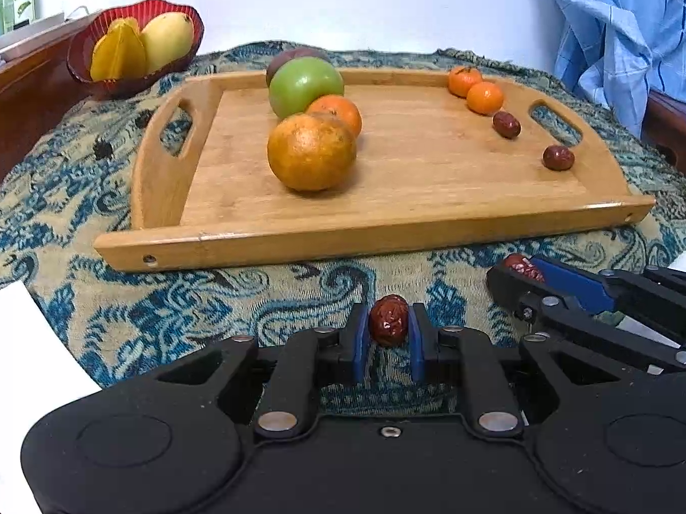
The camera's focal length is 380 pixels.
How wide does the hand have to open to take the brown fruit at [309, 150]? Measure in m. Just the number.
0.051

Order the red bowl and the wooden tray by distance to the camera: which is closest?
wooden tray

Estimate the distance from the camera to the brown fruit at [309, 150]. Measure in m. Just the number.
0.197

